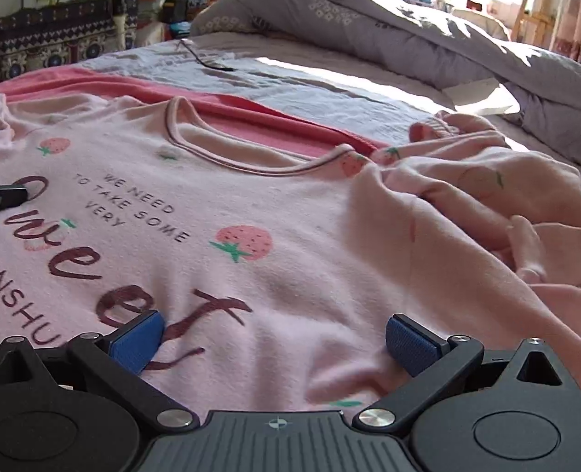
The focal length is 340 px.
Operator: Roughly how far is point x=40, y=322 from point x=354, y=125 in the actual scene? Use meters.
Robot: 0.39 m
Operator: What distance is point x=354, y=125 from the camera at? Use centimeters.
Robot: 41 cm
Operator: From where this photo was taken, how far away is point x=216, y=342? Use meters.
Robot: 0.14 m
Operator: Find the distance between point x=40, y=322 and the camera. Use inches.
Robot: 5 in
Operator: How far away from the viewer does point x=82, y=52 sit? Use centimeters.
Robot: 119 cm
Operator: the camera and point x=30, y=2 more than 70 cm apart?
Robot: yep
